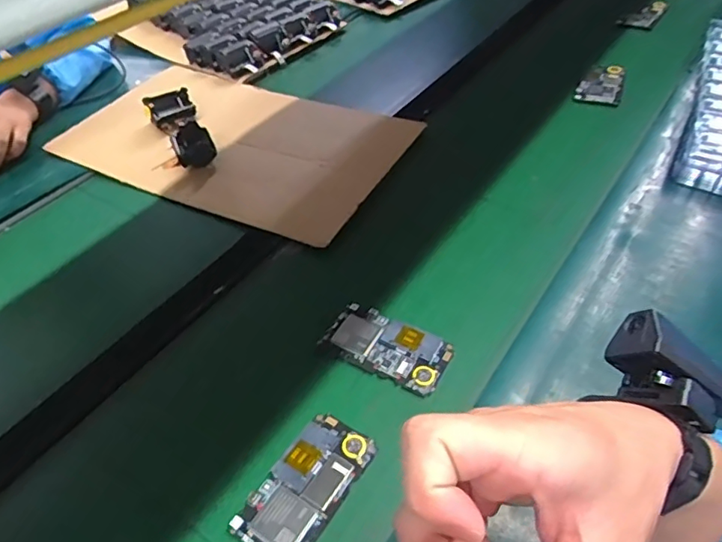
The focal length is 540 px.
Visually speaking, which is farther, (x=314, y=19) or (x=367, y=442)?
(x=314, y=19)

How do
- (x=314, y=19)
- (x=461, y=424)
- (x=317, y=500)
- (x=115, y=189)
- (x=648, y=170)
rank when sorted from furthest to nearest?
(x=314, y=19) > (x=115, y=189) > (x=648, y=170) > (x=317, y=500) > (x=461, y=424)

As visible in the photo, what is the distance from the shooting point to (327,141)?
0.795 metres

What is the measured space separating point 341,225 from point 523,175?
0.261m

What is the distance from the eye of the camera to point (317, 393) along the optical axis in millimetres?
524

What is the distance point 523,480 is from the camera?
0.659ft

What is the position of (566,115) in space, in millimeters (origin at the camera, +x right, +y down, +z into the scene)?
(310, -234, 820)

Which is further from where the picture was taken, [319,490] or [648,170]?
[648,170]

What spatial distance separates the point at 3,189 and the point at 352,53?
650mm

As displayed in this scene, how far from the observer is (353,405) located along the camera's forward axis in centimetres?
50.7

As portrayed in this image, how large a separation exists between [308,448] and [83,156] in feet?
1.933

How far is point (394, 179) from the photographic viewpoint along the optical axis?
2.493 ft

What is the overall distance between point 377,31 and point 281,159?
47.6 centimetres

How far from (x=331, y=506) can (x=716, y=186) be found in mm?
590

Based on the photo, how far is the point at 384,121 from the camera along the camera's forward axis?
2.649 ft

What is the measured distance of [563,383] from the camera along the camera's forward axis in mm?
511

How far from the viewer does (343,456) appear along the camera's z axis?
1.541 feet

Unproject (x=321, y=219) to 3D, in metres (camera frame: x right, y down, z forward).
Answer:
(-0.049, -0.064, 0.683)

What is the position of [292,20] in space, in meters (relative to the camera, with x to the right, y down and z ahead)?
(-0.129, -0.470, 1.022)

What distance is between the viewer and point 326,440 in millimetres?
480

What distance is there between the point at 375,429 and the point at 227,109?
1.959 ft

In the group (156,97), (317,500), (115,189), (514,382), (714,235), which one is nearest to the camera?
(317,500)

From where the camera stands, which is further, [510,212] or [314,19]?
[314,19]
